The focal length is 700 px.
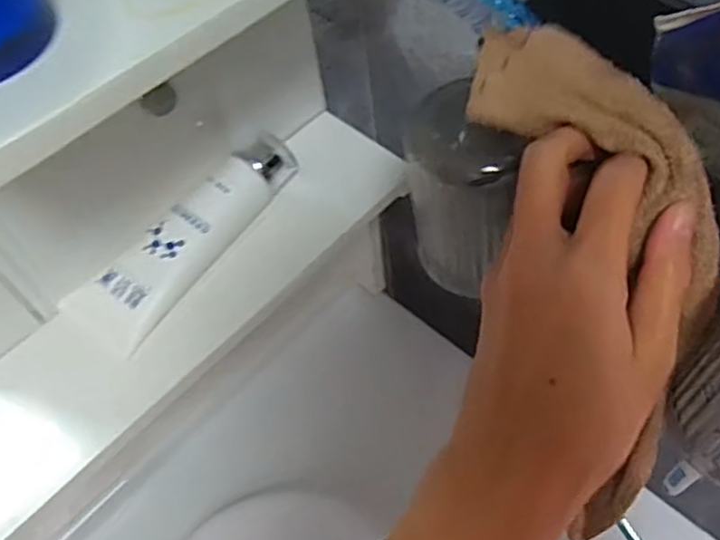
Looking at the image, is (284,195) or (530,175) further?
(284,195)

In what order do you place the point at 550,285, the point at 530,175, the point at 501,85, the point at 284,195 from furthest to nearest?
the point at 284,195, the point at 501,85, the point at 530,175, the point at 550,285

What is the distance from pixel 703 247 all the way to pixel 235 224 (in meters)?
0.287

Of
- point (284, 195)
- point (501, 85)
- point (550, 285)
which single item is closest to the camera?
point (550, 285)

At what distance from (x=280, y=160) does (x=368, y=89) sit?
14.0cm

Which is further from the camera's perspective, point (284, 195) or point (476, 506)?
point (284, 195)

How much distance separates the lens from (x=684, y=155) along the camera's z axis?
255 mm

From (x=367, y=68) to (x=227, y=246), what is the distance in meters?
0.201

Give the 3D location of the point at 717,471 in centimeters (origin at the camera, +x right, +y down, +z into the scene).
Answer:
(15.9, 8.9, 29.5)

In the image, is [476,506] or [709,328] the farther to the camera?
[709,328]

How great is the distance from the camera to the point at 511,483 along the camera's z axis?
9.65 inches

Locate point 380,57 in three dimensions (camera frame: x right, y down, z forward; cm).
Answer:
(1.9, -16.4, 53.9)

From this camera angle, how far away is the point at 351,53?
1.763 ft

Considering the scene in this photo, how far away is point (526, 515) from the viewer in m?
0.241

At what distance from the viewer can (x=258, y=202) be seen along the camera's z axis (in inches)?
18.42

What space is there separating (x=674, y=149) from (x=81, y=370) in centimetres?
38.5

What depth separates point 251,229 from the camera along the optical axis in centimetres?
46.5

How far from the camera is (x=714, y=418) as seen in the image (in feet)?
0.959

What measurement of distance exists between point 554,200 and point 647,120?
0.168 ft

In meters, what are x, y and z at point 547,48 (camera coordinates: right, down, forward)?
(0.078, -0.091, 0.279)

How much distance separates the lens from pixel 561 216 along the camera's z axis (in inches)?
10.14

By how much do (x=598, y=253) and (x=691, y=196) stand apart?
0.055 metres

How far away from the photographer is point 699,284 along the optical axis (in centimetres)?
28.0
